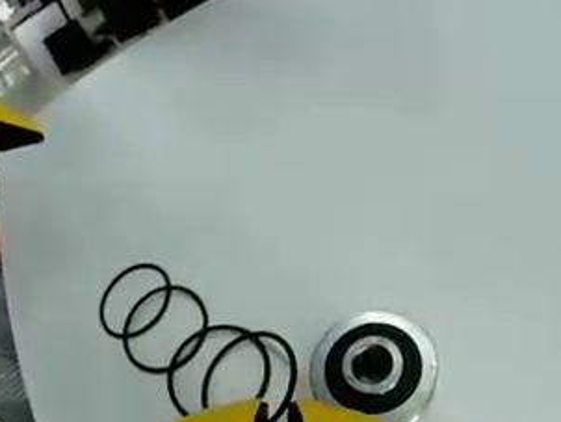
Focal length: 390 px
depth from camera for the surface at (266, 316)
16.0 centimetres

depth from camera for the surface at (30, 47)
294.7 centimetres

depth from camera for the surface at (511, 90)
21.1 centimetres

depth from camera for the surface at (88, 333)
17.8 centimetres

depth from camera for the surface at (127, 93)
37.2 centimetres

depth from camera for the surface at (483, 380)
11.6 centimetres

